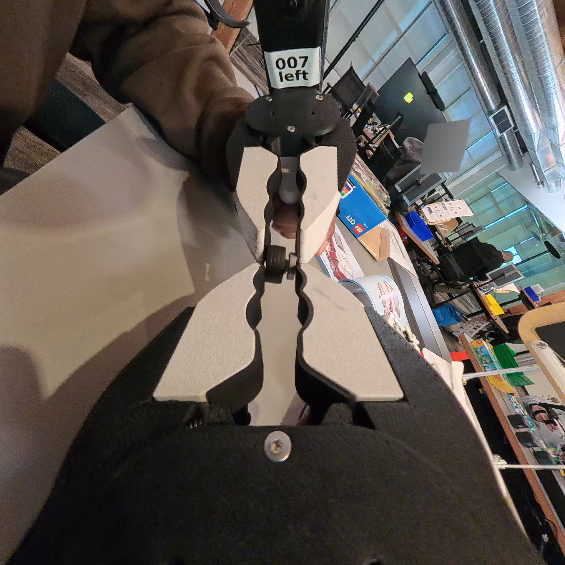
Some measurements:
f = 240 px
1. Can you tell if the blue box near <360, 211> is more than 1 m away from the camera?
no
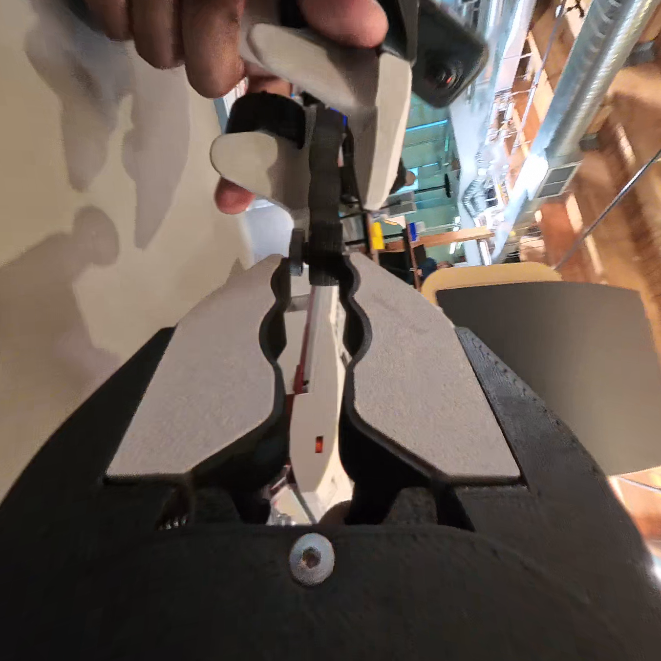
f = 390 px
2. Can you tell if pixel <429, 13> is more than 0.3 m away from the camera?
no
